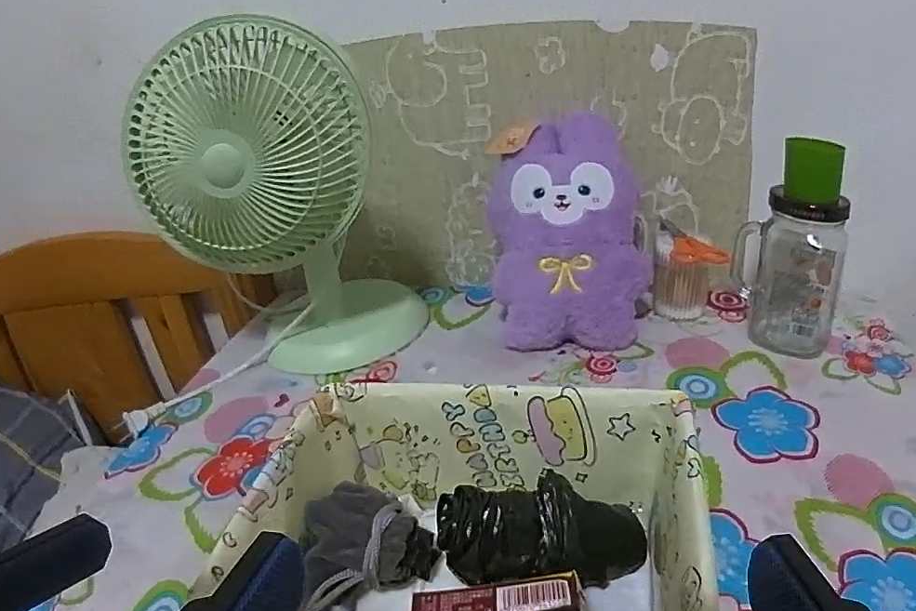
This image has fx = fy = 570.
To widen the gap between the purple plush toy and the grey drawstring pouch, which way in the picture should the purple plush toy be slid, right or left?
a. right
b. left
a
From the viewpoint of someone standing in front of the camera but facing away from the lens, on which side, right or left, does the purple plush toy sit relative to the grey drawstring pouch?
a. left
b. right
b
